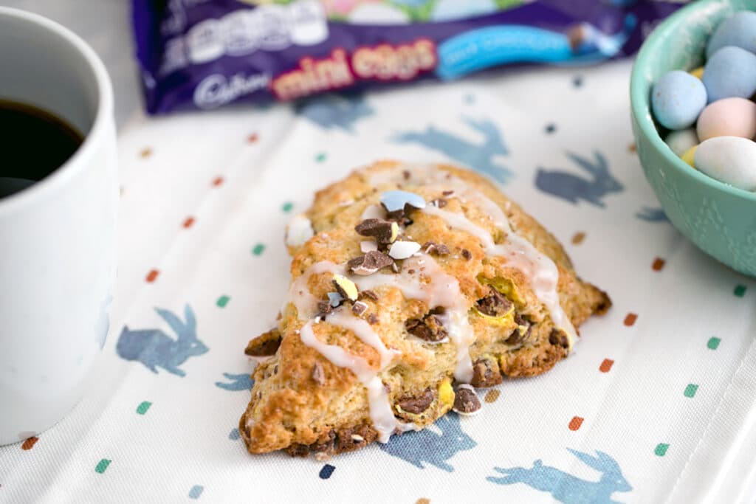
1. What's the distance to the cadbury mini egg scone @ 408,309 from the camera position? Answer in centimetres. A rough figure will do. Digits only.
39
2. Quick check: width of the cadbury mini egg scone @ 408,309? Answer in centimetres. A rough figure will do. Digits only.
8
